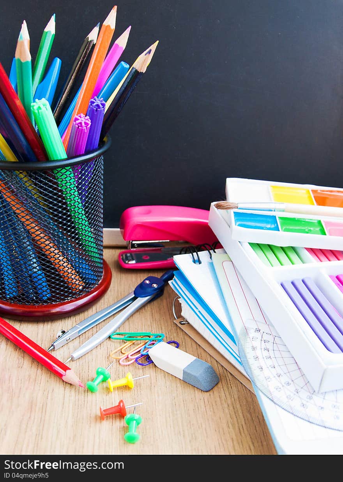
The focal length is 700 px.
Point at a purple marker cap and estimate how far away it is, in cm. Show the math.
Location: (96, 122)
Endpoints: (91, 149), (97, 97)
Size in the image = sqrt((97 - 91)**2 + (149 - 97)**2) = 52 px
Actual size ~ 3.8 cm
Distance = focal length * actual size / size in the image = 700 * 3.8 / 52 = 51.2 cm
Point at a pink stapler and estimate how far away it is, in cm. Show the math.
Location: (161, 234)
Endpoints: (119, 253), (207, 223)
Size in the image = sqrt((207 - 119)**2 + (253 - 223)**2) = 93 px
Actual size ~ 8.2 cm
Distance = focal length * actual size / size in the image = 700 * 8.2 / 93 = 61.7 cm
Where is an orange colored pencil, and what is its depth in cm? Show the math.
Location: (94, 70)
Endpoints: (64, 148), (115, 5)
Size in the image = sqrt((115 - 64)**2 + (148 - 5)**2) = 152 px
Actual size ~ 11.1 cm
Distance = focal length * actual size / size in the image = 700 * 11.1 / 152 = 51.1 cm
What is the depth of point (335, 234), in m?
0.541
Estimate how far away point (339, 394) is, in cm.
44.5
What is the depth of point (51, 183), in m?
0.506
